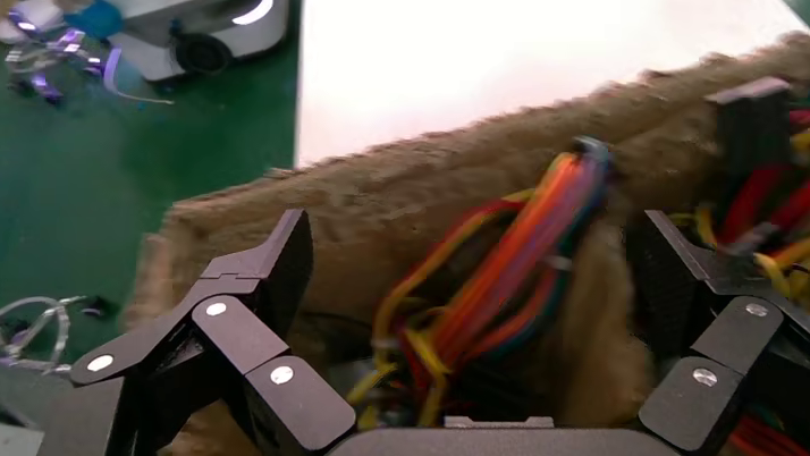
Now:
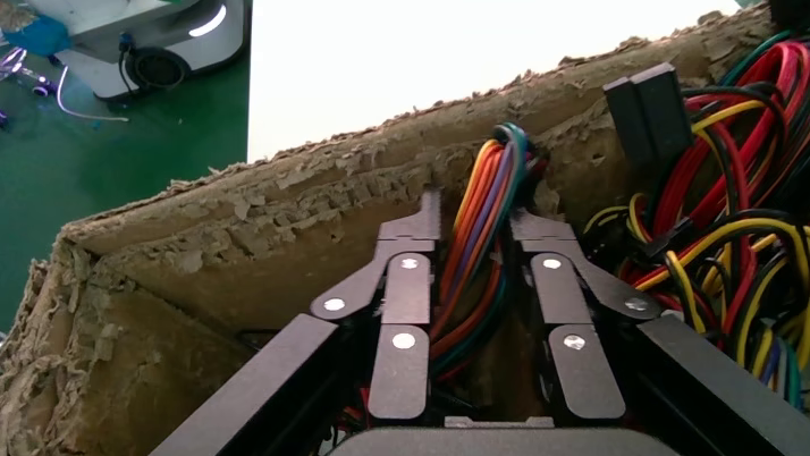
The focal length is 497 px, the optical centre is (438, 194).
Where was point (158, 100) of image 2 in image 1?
[202, 85]
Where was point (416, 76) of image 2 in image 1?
[463, 75]
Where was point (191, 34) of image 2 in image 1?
[235, 22]
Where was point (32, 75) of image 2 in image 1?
[85, 56]
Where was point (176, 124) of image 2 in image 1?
[217, 108]
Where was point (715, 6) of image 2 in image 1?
[769, 17]
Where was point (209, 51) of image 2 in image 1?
[251, 39]
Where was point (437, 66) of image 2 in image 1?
[484, 66]
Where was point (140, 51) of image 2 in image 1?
[187, 37]
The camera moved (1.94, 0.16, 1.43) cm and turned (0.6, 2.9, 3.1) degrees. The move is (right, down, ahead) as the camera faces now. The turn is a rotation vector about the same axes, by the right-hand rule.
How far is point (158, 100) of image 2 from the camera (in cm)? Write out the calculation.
Same point in image 1: (202, 85)
Lens distortion: small
Without the rotation = (202, 85) rotated by (-0.6, -2.9, -3.1) degrees = (165, 102)
Disparity in x = 165 - 158 = 7 px, too small to triangulate
Depth by eye ~ 190.2 cm
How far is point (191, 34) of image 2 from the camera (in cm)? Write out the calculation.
Same point in image 1: (235, 22)
Lens distortion: small
Without the rotation = (235, 22) rotated by (-0.6, -2.9, -3.1) degrees = (197, 36)
Disparity in x = 197 - 191 = 6 px, too small to triangulate
Depth by eye ~ 172.5 cm
